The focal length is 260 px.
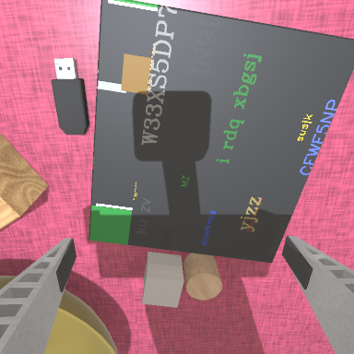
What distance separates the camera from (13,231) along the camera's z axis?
0.683ft

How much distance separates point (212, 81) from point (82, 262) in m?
0.189

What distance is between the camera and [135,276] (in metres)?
0.235

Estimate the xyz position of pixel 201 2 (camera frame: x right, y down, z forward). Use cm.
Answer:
(1.4, -10.3, 15.3)

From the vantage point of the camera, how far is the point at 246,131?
0.444 ft

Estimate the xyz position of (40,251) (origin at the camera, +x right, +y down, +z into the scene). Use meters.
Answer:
(-0.121, 0.066, 0.218)

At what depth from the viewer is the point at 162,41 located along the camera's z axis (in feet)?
0.381

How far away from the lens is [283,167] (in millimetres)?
145

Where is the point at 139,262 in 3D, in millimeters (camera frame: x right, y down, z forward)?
(-34, 77, 229)

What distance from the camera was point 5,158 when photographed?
165mm

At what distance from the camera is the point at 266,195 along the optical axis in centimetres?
15.2

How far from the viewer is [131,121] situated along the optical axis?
12.9cm

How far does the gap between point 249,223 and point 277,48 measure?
0.311ft

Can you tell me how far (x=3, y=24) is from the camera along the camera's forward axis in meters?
0.149

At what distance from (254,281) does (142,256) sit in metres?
0.108
